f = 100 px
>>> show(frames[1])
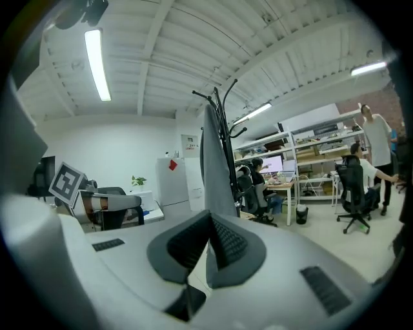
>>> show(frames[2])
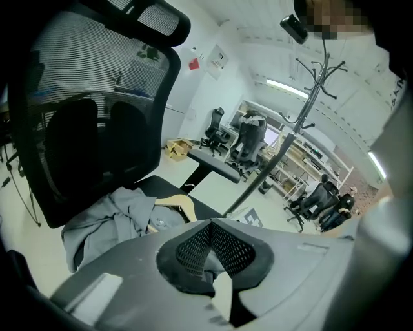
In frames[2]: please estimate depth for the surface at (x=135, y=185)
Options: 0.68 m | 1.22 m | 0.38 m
0.38 m
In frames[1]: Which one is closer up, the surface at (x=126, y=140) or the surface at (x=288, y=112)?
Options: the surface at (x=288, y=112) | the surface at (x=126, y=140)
the surface at (x=126, y=140)
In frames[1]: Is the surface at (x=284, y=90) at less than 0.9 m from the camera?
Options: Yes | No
No
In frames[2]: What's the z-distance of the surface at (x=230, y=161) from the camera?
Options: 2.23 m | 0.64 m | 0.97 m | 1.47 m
2.23 m
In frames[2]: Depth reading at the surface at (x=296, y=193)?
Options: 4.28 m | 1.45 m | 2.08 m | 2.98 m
2.08 m
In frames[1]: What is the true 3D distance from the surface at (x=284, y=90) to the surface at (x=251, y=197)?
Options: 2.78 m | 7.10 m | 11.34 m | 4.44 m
2.78 m
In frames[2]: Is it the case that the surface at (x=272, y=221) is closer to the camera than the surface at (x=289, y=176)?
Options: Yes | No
Yes
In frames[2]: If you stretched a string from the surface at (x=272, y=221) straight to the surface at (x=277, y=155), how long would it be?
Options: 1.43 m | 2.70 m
1.43 m
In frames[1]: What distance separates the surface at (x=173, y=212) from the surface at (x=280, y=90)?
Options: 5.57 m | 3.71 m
3.71 m
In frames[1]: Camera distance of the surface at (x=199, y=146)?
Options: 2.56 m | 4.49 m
2.56 m
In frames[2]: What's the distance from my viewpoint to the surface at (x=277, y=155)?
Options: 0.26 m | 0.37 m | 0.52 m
0.52 m
